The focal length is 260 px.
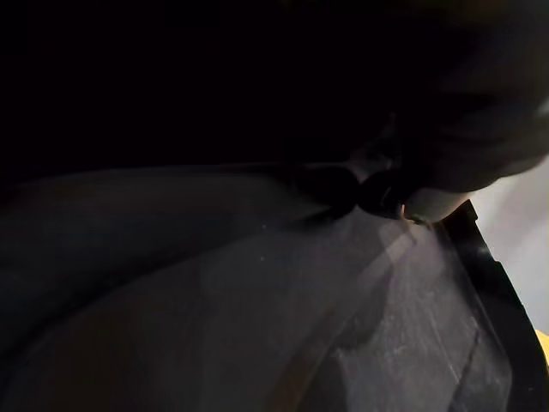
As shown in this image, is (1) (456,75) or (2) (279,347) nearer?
(1) (456,75)

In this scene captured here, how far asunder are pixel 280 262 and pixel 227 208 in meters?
0.026

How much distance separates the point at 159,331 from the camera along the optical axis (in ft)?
0.212

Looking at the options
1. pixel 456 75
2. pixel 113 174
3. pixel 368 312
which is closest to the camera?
pixel 456 75

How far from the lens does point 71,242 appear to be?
6.4 centimetres

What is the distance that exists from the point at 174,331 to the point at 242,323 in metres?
0.018

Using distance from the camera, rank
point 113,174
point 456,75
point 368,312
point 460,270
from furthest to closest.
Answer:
1. point 460,270
2. point 368,312
3. point 113,174
4. point 456,75

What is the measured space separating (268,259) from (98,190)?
53mm

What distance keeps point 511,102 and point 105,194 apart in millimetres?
97

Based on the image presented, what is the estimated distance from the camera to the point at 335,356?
0.089 m

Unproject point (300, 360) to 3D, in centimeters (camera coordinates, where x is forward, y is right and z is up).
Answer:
(8.1, 0.6, -4.6)

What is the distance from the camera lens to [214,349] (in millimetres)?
69

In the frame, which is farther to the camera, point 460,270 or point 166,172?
point 460,270

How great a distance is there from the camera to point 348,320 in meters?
0.097

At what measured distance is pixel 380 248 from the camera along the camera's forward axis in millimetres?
121

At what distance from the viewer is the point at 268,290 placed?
0.083 m

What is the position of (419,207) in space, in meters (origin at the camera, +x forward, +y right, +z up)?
(0.088, 0.047, 0.002)

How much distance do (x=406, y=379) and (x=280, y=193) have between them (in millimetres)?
89

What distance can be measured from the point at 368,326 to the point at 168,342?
2.88 inches

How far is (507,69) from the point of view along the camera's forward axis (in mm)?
45

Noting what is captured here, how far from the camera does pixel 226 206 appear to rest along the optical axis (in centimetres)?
8.6

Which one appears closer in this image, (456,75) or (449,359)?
(456,75)

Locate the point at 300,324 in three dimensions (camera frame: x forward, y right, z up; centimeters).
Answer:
(8.6, 0.6, -3.6)
